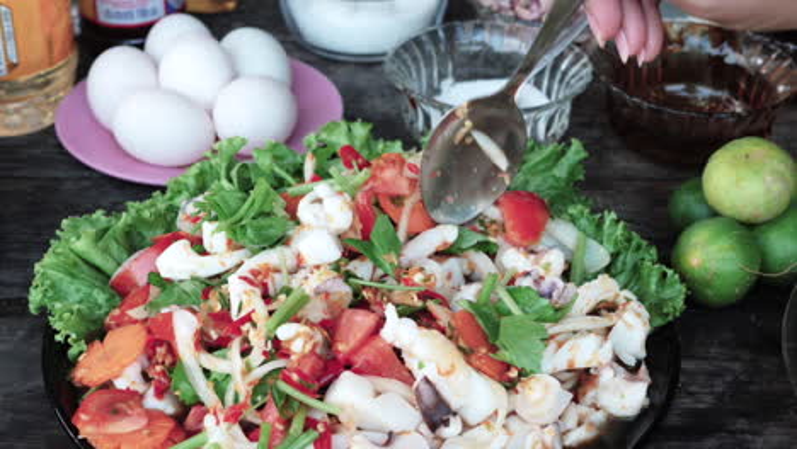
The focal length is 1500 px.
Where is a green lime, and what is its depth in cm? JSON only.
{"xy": [717, 261], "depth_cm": 75.7}
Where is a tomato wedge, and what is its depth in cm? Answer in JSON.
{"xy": [145, 262], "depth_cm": 71.5}
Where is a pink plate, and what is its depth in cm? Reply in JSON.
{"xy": [140, 172], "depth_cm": 84.4}
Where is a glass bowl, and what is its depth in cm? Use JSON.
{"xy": [484, 63], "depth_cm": 93.8}
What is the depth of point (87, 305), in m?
0.698
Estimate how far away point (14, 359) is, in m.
0.736
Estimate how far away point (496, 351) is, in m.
0.674
